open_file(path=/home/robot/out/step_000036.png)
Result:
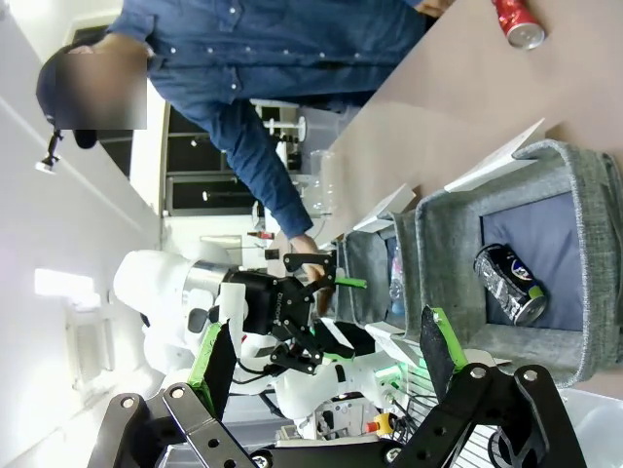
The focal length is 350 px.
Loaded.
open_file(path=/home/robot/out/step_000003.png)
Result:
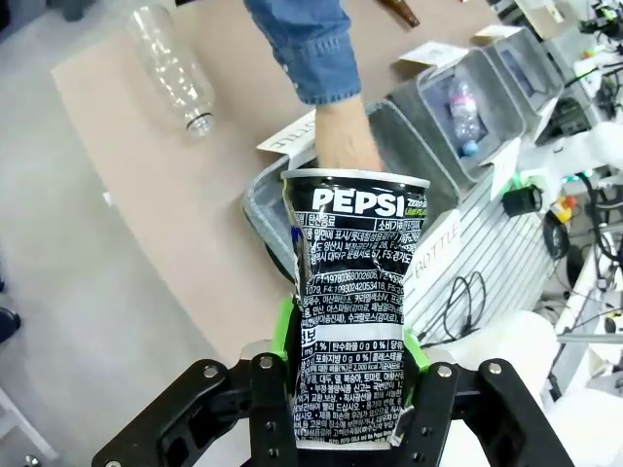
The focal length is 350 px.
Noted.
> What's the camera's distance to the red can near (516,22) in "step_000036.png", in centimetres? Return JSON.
{"answer_cm": 31.5}
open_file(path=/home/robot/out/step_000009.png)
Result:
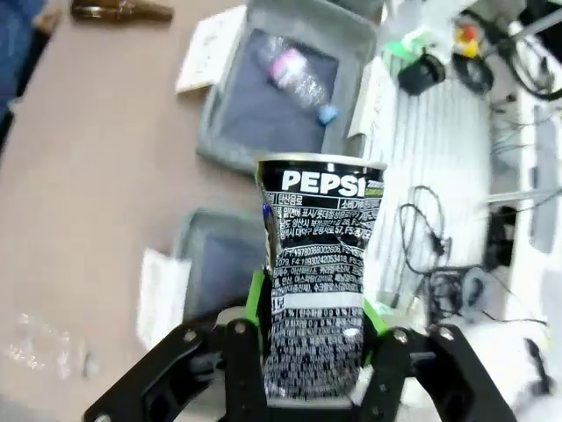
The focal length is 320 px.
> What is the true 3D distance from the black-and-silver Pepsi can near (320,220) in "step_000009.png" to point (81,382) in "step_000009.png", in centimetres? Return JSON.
{"answer_cm": 43.4}
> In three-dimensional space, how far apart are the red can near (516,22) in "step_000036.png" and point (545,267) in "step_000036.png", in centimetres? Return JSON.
{"answer_cm": 30.1}
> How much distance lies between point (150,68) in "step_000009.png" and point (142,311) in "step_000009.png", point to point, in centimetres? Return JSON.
{"answer_cm": 34.9}
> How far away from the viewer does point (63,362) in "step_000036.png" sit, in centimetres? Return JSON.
{"answer_cm": 217.4}
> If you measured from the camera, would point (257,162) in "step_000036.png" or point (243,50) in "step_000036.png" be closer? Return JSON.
{"answer": "point (243,50) in \"step_000036.png\""}
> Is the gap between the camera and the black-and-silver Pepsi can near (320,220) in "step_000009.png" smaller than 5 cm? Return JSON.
{"answer": false}
